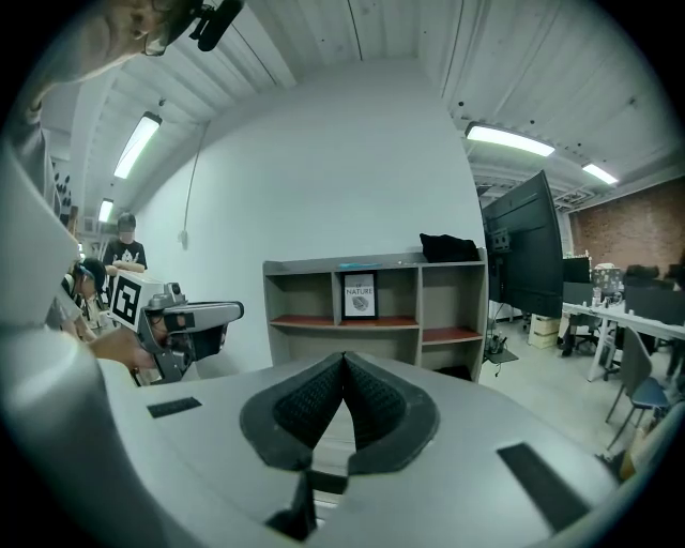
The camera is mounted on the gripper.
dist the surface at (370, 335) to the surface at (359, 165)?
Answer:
0.793 m.
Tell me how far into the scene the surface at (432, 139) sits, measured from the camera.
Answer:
0.604 m.
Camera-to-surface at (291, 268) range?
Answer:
0.754 m.
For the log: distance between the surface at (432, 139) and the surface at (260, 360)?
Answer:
1.515 m.
